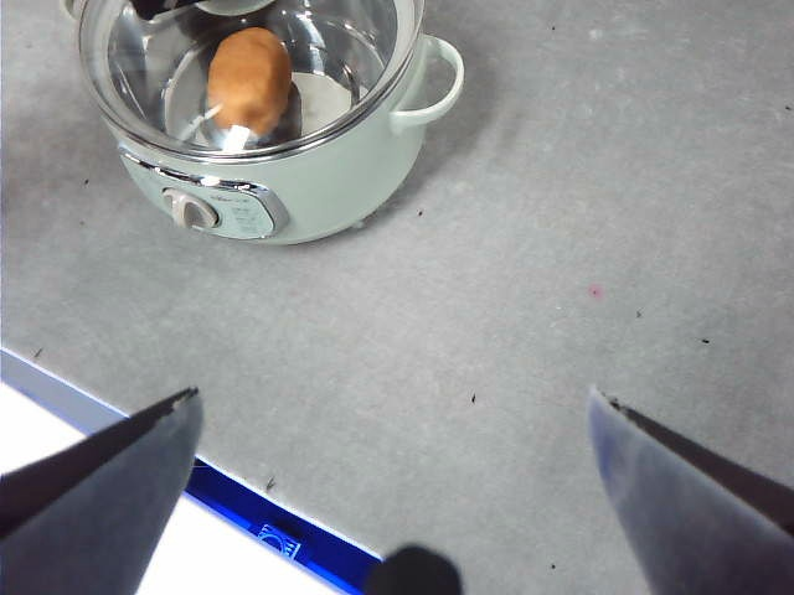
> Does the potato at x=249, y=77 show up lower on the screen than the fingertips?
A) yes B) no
B)
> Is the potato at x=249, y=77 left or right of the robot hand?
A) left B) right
A)
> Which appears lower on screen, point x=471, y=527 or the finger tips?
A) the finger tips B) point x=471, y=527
B)
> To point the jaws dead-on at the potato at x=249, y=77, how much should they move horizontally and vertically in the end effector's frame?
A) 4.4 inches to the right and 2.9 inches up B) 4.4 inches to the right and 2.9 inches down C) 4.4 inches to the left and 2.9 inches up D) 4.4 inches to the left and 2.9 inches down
C)
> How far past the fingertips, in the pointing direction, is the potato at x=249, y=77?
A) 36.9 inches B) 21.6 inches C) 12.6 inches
C)
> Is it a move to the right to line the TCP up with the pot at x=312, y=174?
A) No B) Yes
A)
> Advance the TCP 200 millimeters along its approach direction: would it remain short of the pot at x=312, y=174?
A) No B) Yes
B)
